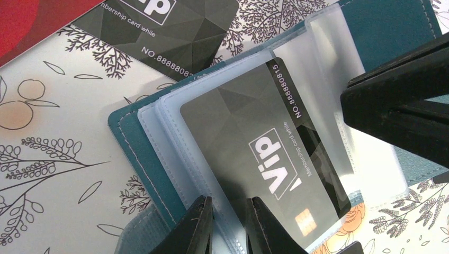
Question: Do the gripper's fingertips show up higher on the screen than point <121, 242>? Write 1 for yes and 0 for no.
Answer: 1

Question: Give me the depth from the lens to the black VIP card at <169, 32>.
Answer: approximately 4.1 inches

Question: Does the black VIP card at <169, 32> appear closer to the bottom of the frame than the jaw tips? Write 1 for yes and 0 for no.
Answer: 0

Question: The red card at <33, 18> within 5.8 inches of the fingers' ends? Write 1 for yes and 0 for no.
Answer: 1

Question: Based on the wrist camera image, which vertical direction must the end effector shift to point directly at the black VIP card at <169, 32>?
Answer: up

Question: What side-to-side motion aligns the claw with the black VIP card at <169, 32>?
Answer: left by 1.1 inches

